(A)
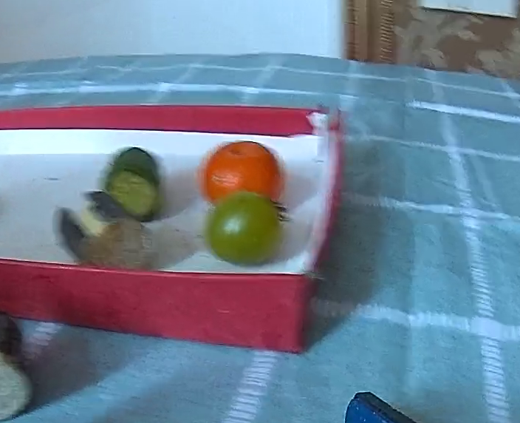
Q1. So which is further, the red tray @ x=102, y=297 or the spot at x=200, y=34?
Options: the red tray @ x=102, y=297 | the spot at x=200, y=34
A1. the spot at x=200, y=34

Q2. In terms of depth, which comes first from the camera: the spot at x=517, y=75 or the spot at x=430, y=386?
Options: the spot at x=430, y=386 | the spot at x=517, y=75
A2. the spot at x=430, y=386

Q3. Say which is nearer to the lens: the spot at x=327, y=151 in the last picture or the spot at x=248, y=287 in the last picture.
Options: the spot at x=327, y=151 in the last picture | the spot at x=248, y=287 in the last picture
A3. the spot at x=248, y=287 in the last picture

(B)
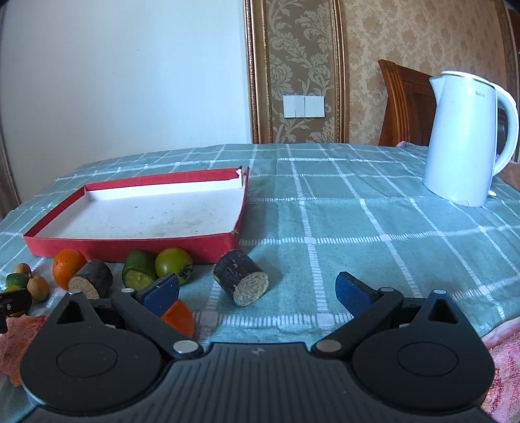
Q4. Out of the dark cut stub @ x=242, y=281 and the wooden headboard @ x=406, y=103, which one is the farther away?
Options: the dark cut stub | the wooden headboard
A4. the wooden headboard

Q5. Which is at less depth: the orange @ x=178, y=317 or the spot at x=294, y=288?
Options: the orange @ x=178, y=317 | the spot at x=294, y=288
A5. the orange @ x=178, y=317

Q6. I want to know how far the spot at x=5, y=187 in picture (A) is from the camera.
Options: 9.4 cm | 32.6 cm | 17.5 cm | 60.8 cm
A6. 32.6 cm

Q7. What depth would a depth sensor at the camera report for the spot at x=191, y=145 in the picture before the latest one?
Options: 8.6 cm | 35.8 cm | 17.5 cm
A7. 35.8 cm

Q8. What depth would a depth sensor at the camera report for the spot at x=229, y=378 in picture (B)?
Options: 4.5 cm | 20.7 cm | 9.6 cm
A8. 4.5 cm

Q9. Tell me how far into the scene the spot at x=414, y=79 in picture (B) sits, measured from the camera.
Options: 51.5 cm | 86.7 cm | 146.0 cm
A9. 86.7 cm

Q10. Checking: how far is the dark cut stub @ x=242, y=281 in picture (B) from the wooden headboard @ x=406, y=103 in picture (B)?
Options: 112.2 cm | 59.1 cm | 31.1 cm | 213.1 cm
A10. 112.2 cm

